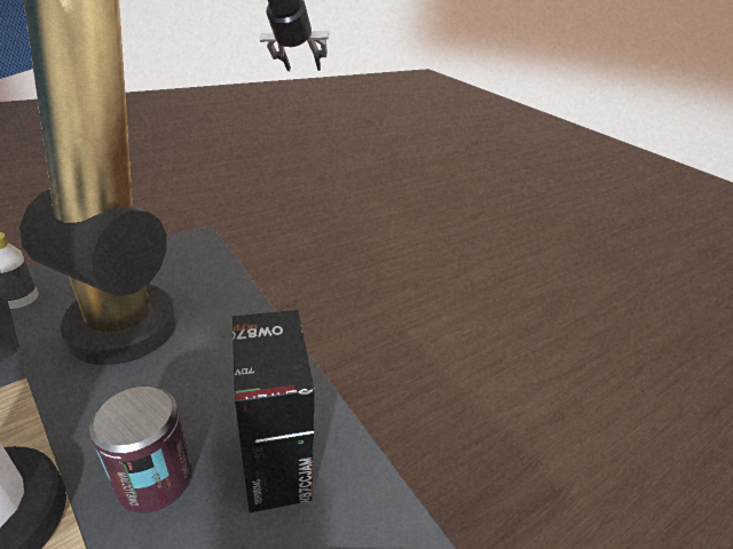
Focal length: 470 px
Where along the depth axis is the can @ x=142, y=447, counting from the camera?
0.414 m
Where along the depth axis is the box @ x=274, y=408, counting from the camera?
0.395 m
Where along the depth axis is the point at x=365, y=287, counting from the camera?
2.181 m
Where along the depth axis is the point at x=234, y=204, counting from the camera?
2.726 m
